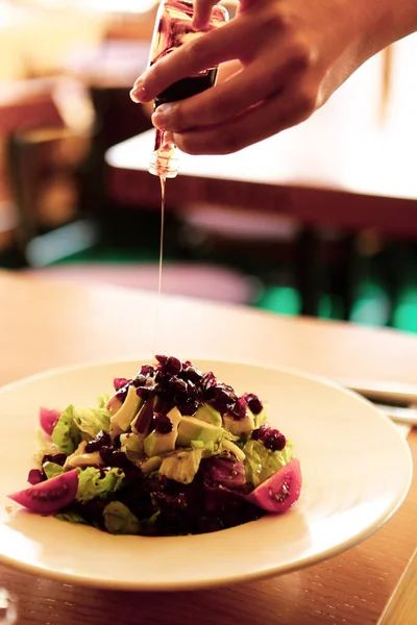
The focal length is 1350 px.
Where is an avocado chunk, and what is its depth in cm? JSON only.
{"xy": [125, 414], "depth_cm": 74.1}
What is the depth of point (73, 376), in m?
0.86
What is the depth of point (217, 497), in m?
0.70
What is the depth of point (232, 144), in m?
0.66
